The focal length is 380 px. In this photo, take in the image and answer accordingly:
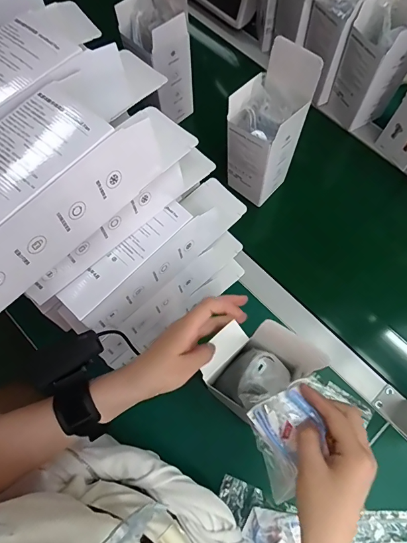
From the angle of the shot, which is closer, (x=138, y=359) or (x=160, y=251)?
(x=138, y=359)

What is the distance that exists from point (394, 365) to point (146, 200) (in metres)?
1.000

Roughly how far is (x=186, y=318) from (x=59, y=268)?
0.129 metres

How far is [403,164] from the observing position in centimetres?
64.4

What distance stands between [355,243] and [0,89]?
67.6cm

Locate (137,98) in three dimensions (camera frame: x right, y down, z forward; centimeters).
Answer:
(-6.5, -17.1, 37.4)

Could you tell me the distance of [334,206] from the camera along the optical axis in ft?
2.547

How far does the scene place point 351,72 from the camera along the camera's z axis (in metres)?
0.618

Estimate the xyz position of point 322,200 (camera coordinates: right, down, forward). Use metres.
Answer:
(0.245, -0.147, 0.780)

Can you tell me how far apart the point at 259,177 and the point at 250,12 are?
386mm

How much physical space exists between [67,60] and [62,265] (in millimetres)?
174

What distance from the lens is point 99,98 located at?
1.114 feet

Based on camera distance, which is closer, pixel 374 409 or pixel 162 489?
pixel 162 489

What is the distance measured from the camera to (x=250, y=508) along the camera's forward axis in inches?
19.82

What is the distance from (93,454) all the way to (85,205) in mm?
283

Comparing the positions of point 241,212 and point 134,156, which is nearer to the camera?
point 134,156

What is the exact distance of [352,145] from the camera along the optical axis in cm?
72.1

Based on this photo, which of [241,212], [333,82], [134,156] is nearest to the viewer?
[134,156]

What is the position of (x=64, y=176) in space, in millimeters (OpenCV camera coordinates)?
(-97, -66, 266)

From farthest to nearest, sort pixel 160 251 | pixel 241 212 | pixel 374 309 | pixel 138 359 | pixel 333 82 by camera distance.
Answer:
pixel 374 309, pixel 333 82, pixel 241 212, pixel 160 251, pixel 138 359

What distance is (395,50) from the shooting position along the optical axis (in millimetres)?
532

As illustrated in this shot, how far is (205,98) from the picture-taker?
898 mm

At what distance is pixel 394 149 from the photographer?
646 millimetres
